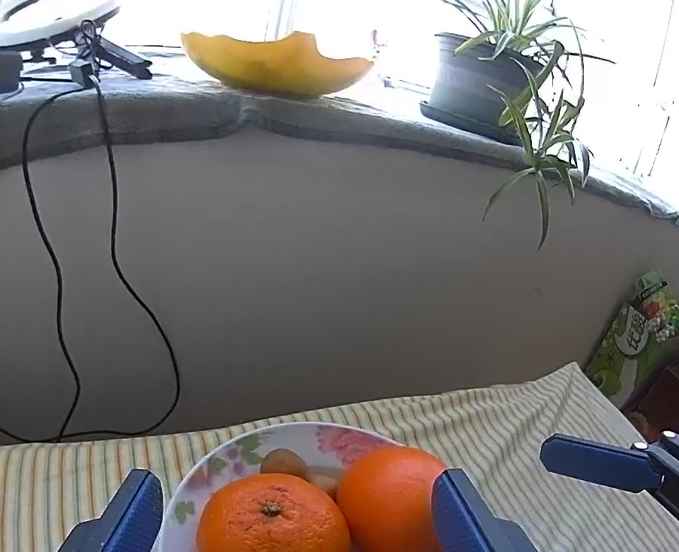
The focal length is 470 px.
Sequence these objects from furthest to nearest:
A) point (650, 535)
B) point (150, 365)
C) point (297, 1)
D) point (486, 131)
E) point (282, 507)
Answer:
point (297, 1)
point (486, 131)
point (150, 365)
point (650, 535)
point (282, 507)

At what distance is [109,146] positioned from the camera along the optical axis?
1.035ft

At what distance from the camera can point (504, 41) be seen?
1.352ft

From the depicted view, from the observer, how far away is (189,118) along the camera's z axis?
0.341 m

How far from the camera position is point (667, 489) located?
141 mm

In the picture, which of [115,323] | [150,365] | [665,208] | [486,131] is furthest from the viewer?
[665,208]

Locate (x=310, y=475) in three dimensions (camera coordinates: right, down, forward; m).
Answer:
(-0.016, 0.119, 0.260)

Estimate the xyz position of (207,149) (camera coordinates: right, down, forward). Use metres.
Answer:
(-0.104, -0.105, 0.358)

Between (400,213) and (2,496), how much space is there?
423 mm

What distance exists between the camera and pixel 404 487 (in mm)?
201

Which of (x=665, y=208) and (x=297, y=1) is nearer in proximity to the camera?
(x=665, y=208)

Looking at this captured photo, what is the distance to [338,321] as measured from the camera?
1.676ft

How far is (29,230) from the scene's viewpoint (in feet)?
1.010

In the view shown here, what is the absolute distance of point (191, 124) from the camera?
343mm

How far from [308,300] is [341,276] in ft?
0.139

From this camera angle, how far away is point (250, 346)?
480 mm

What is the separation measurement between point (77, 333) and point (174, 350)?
0.347 ft

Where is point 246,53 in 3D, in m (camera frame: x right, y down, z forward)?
(-0.071, -0.186, 0.347)

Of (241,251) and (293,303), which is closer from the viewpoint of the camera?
(241,251)

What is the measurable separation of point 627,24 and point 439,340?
1.762 metres

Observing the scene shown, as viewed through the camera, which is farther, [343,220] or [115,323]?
[343,220]

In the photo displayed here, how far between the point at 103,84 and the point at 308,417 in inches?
13.14

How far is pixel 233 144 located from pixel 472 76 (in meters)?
0.305
